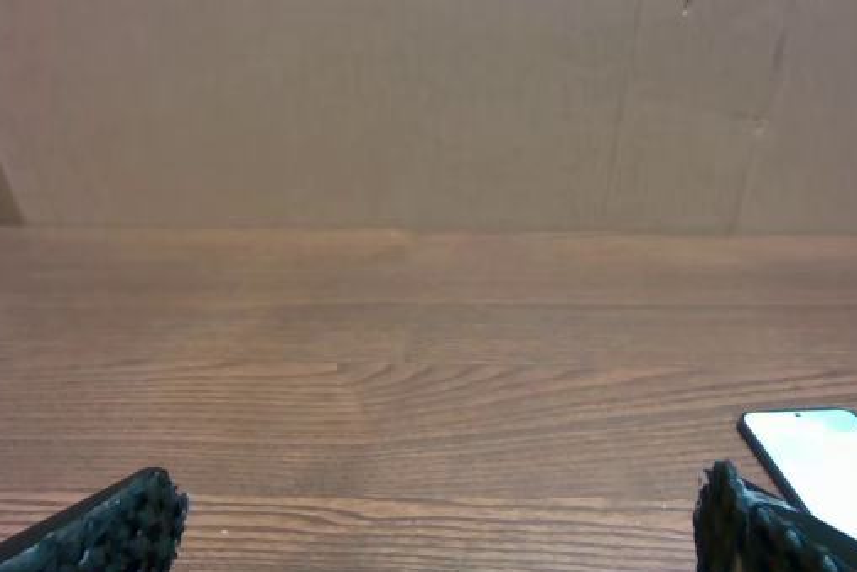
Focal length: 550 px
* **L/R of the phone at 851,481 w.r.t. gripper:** Right
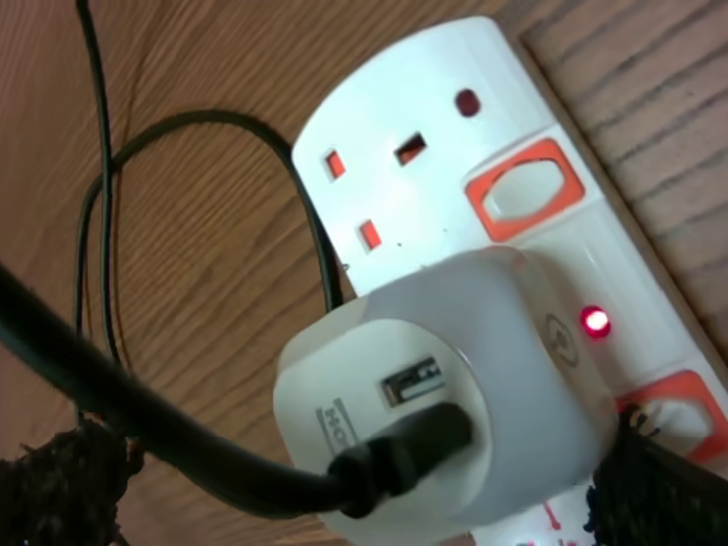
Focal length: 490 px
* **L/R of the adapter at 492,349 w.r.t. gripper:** Right
